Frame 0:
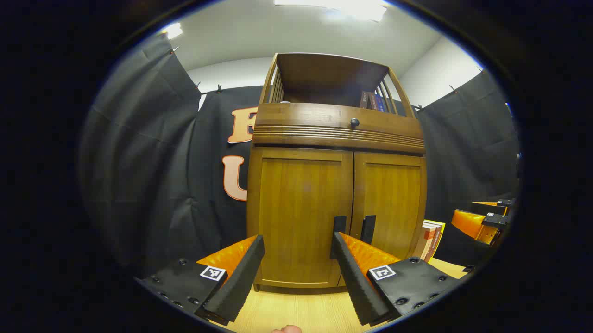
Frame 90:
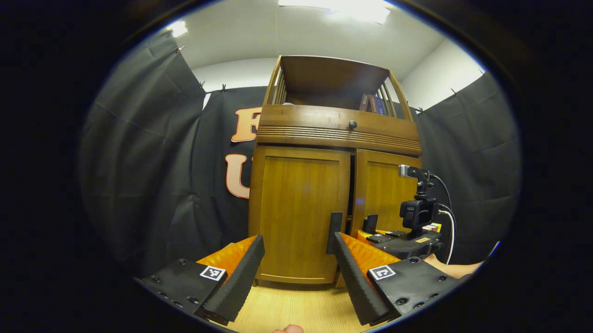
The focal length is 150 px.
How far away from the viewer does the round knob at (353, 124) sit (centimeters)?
40.4 cm
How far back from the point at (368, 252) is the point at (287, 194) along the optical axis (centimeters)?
30.6 cm
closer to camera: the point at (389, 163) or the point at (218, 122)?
the point at (389, 163)
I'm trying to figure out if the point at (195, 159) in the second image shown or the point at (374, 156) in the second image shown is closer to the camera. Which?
the point at (374, 156) in the second image shown
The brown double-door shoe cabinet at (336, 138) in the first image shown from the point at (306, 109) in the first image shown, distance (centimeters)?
13.8 cm
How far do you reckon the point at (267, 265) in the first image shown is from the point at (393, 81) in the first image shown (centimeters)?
101.2 cm
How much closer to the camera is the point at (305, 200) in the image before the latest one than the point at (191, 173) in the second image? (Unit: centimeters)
48.5 cm
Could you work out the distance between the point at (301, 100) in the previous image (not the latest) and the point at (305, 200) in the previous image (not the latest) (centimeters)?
77.7 cm
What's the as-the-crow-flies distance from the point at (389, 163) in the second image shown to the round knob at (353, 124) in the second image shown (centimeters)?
17.4 cm
